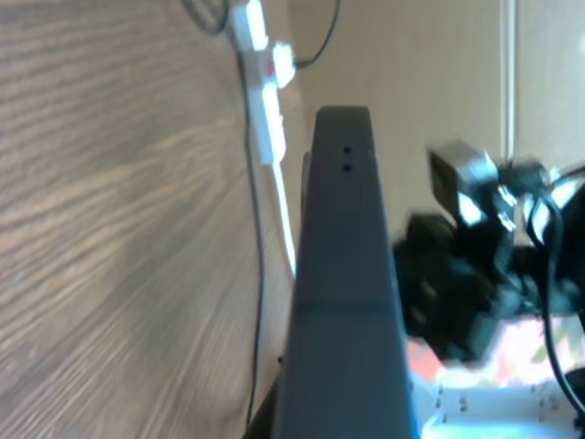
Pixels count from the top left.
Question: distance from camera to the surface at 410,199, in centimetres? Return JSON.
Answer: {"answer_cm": 103.2}

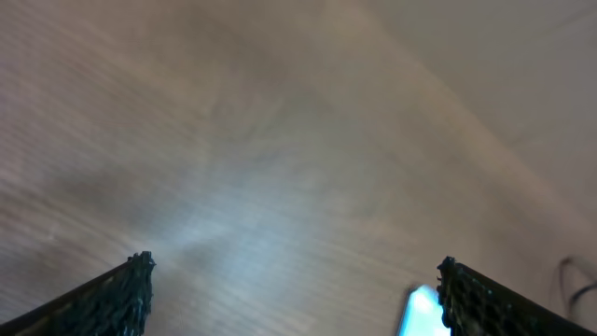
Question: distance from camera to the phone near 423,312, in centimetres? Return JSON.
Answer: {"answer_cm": 30.5}

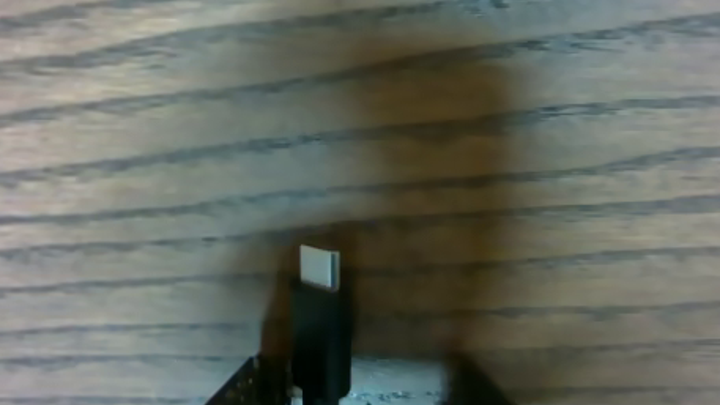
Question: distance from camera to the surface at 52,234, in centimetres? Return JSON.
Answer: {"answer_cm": 9.6}

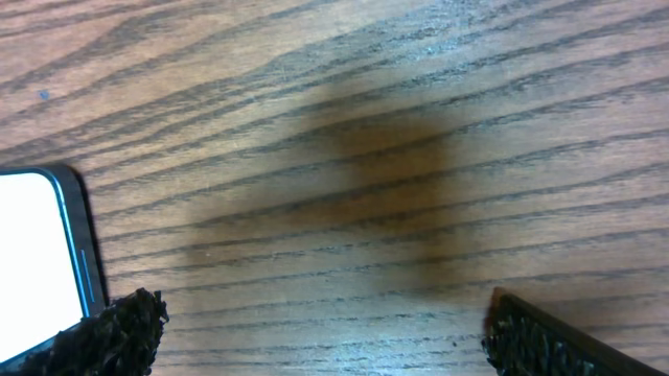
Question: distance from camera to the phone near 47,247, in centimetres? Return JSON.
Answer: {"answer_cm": 10.9}

